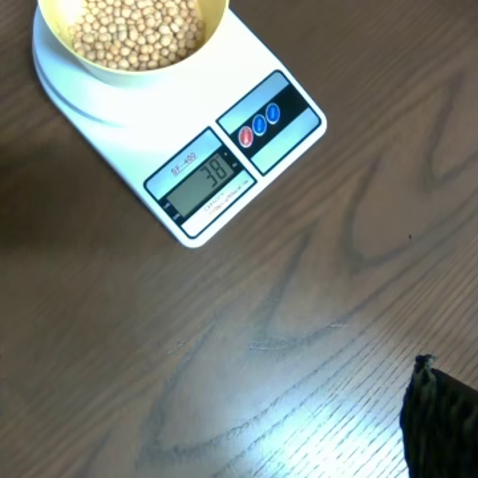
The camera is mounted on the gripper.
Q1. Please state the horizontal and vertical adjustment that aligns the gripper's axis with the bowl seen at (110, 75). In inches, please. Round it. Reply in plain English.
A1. The gripper is lined up with the bowl once it moves 2 inches left and 2 inches up.

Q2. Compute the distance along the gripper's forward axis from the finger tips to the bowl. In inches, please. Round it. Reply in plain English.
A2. Along the gripper's pointing direction, the bowl lies ahead of the fingertips by 9 inches.

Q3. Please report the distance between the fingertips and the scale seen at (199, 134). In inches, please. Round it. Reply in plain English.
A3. From the end effector fingertips to the scale it is 10 inches.

